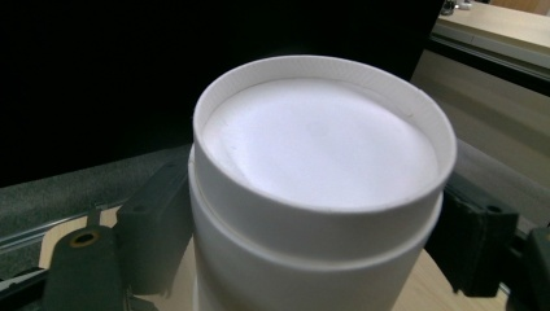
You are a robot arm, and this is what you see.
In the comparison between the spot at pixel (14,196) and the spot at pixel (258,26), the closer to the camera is the spot at pixel (258,26).
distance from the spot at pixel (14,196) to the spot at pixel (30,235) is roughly 1.0 feet
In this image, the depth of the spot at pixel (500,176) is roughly 4.8 feet.
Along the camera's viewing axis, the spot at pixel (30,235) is 4.0 feet out.
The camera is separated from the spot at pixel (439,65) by 4.5 feet.
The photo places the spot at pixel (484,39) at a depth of 3.7 feet.
